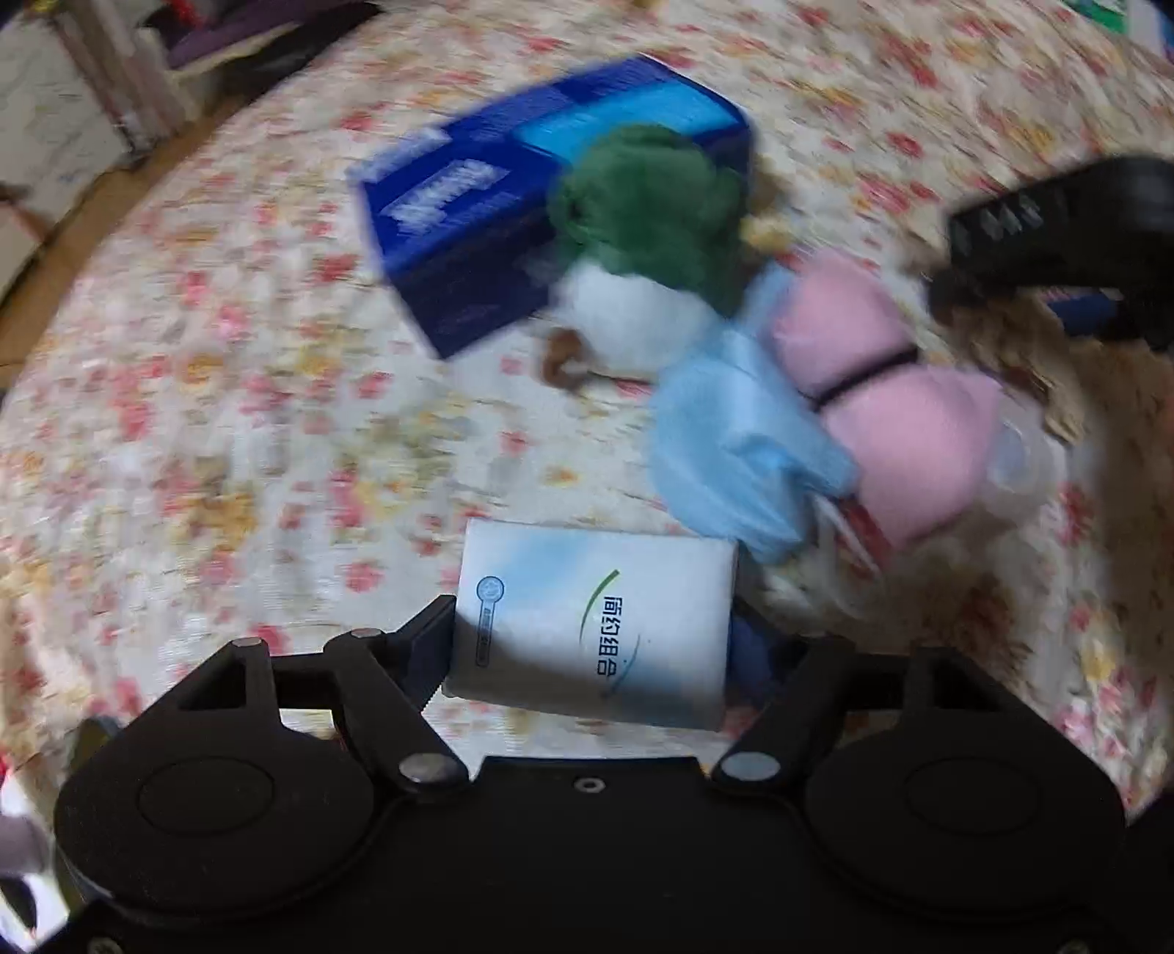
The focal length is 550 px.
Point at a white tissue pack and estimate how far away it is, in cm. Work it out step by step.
Pixel: (594, 624)
Opposite edges: (456, 613), (731, 636)
Span in pixels = sqrt((731 - 456)^2 + (636 - 613)^2) = 276 px
True span ≈ 6.6 cm
Depth = focal length * true span / span in pixels = 550 * 6.6 / 276 = 13.2 cm
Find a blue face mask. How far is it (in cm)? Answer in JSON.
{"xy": [732, 455], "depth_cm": 13.4}
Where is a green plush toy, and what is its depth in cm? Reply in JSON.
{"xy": [646, 221], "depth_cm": 14.3}
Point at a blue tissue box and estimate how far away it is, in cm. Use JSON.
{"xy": [542, 221], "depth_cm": 17.6}
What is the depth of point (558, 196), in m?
0.15
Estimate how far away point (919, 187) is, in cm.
21.8
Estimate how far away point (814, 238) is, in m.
0.21
